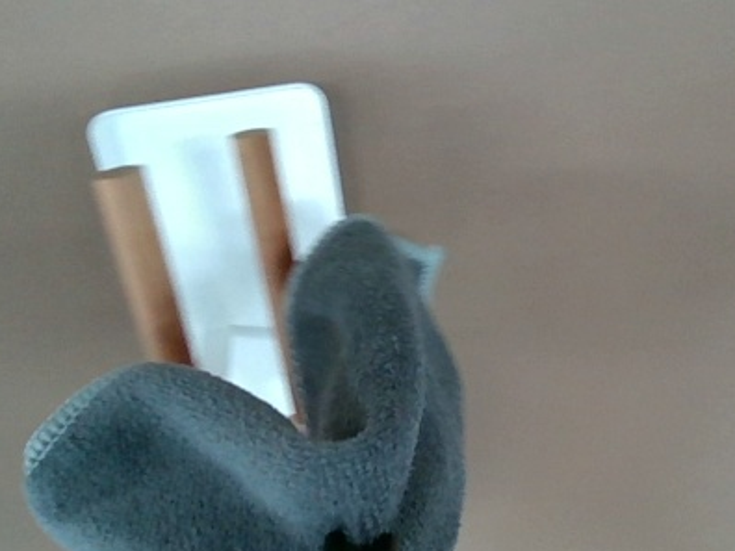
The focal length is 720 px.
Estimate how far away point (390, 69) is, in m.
0.34
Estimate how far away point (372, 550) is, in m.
0.15
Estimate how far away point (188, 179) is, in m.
0.34
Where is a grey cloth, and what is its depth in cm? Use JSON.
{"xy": [166, 475], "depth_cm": 16.7}
